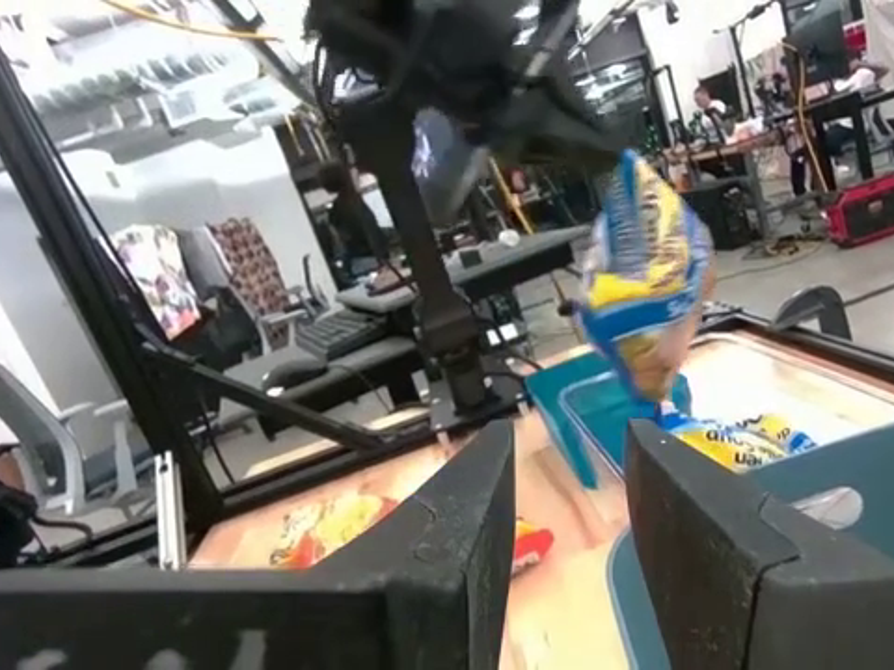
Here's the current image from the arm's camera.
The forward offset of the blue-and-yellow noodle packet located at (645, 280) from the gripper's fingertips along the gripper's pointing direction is 24.2 centimetres.
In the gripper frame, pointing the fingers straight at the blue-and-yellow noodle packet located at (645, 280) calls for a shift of 6.2 centimetres right and 3.4 centimetres down.
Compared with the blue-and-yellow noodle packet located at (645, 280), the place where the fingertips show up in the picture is lower.
